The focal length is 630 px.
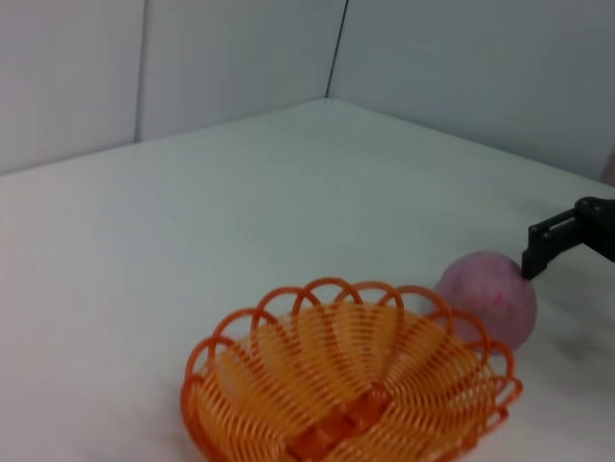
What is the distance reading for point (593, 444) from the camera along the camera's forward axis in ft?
1.070

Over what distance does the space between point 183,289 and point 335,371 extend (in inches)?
4.41

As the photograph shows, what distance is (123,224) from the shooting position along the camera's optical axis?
1.433 feet

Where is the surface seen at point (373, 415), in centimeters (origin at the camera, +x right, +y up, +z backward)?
(3.2, -8.8, -30.4)

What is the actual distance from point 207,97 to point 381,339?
1.251 ft

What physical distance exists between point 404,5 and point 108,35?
42.9 centimetres

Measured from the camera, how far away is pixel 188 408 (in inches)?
9.50

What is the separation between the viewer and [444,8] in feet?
2.558

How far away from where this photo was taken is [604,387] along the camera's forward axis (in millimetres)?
375

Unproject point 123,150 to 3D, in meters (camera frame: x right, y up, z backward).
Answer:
(-0.164, 0.072, -0.556)

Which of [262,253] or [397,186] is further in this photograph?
[397,186]

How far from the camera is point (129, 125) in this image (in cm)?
55.6

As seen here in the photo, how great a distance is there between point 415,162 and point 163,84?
11.25 inches

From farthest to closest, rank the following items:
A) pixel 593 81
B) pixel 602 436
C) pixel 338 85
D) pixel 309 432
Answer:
pixel 338 85 → pixel 593 81 → pixel 602 436 → pixel 309 432

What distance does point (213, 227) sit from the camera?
459mm

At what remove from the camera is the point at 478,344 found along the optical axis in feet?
1.055

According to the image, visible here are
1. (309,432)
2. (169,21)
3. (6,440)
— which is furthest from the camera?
(169,21)

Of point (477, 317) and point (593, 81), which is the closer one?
point (477, 317)

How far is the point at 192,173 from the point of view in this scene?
54.0 centimetres

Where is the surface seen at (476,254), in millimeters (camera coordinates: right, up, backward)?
(105, -14, -394)

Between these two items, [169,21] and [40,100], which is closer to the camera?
[40,100]

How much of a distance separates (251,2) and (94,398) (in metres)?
0.470

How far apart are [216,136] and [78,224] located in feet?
0.793
